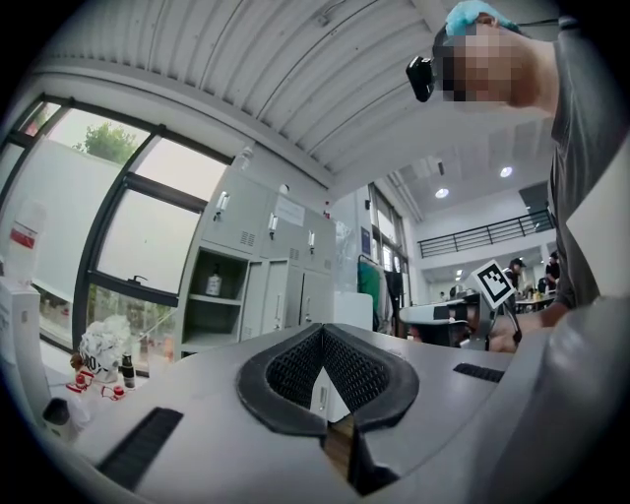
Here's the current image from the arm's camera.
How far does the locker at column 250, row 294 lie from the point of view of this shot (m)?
The depth is 0.657 m.
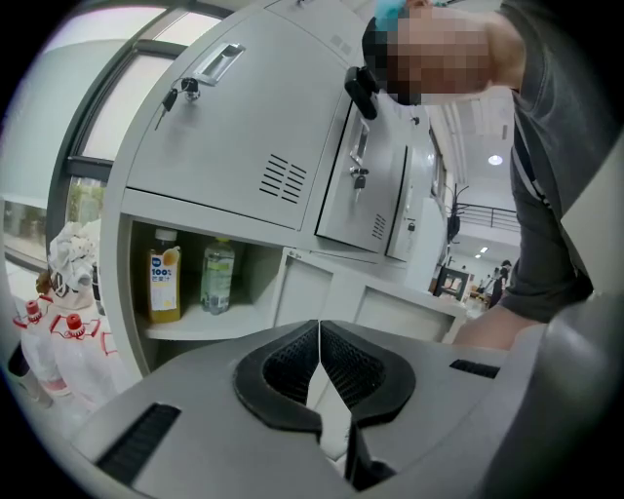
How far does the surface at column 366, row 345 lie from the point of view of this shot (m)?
The depth is 0.068 m.
